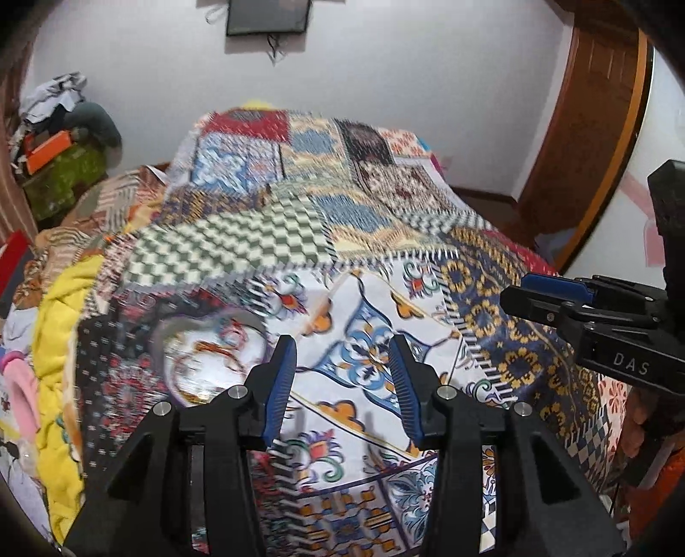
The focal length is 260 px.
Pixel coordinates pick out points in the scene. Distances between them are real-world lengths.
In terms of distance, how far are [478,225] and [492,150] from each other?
1.627 m

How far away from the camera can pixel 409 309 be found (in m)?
0.264

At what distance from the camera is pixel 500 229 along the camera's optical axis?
1655 millimetres

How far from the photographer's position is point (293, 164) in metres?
0.566

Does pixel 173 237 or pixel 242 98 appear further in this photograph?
pixel 242 98

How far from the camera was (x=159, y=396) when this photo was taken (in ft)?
0.529

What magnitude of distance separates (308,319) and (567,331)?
20.6 cm

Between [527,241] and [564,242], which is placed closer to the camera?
[564,242]

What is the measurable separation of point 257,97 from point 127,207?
0.899 metres

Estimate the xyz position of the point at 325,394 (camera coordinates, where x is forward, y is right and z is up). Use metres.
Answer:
(0.195, -0.014, -0.095)

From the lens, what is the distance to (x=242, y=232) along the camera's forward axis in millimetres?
292

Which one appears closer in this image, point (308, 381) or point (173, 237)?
point (308, 381)

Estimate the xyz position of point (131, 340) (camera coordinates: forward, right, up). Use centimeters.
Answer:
(18.5, -20.3, -6.1)

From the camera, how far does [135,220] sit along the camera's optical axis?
40.9cm

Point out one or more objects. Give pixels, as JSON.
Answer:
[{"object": "crumpled yellow cloth", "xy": [61, 309]}, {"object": "round clear dish", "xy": [212, 358]}]

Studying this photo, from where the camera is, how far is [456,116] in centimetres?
137.8

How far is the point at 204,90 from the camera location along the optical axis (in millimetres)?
980

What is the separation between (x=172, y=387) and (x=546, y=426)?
0.700ft
